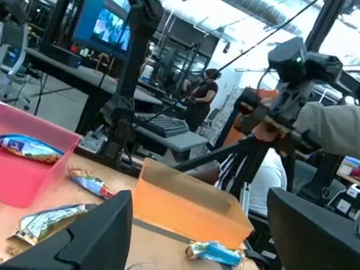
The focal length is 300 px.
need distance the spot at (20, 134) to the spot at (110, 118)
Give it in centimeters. From the spot at (20, 134) to the spot at (110, 118) it is 20.5 centimetres.
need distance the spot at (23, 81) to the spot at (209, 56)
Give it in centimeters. From the spot at (23, 81) to the spot at (209, 56) it is 273.4 centimetres.
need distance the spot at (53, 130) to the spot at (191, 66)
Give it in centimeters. From the spot at (53, 130) to the spot at (191, 66) it is 404.6 centimetres.
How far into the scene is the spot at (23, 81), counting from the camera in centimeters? The distance between the camera and the spot at (23, 81) comes out to 360.8 centimetres.
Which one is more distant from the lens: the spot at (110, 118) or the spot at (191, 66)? Ranking the spot at (110, 118) and the spot at (191, 66) by depth, the farther comes out as the spot at (191, 66).
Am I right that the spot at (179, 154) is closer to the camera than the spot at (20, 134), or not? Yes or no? no
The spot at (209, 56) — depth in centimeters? In this image, the depth of the spot at (209, 56) is roughly 474.8 centimetres.
